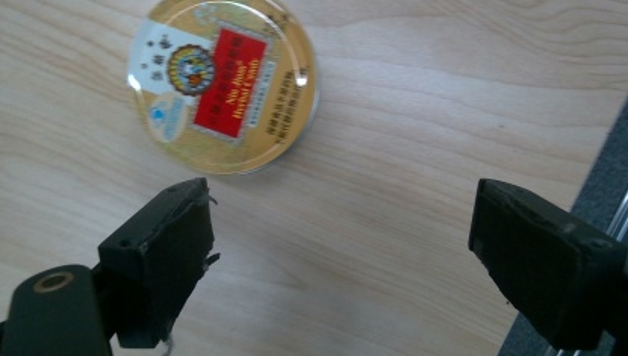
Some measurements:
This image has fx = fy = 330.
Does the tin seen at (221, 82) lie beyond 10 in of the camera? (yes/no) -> no
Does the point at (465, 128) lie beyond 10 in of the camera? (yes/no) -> no
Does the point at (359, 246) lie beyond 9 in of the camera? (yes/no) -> no
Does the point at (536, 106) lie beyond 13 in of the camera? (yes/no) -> no
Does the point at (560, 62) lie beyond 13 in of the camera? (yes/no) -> no
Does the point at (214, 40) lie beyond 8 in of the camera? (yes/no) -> no
